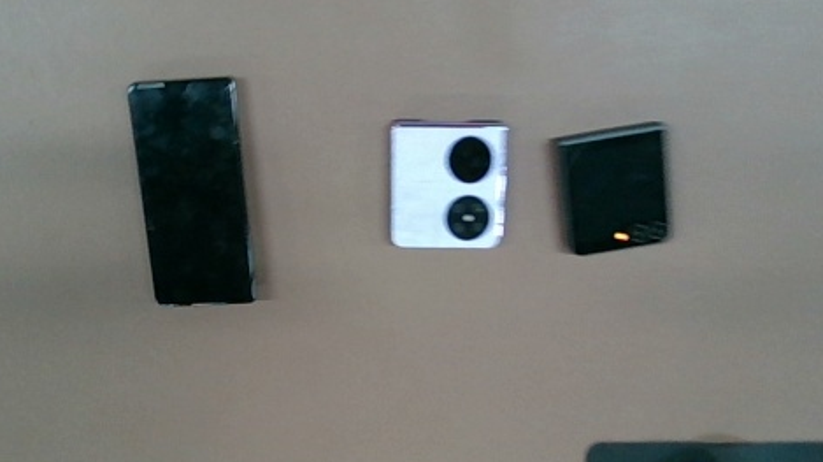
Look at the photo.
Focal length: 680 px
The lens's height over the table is 46.5 cm.
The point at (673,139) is 0.0 cm above the table.
